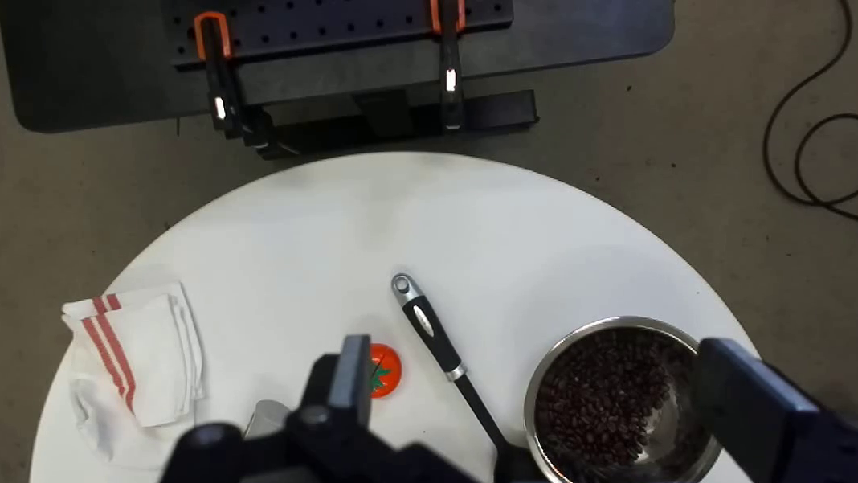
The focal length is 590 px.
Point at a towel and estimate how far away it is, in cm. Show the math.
Position in the image: (134, 372)
Endpoints: (121, 292), (151, 468)
Size in the image = sqrt((151 - 121)**2 + (468 - 292)**2) = 179 px
Real size ~ 20.0 cm
Depth = focal length * real size / size in the image = 590 * 20.0 / 179 = 65.9 cm
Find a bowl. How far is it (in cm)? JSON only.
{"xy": [673, 448], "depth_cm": 59.1}
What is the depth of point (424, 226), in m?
0.658
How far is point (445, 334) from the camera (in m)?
0.644
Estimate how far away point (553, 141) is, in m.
1.324
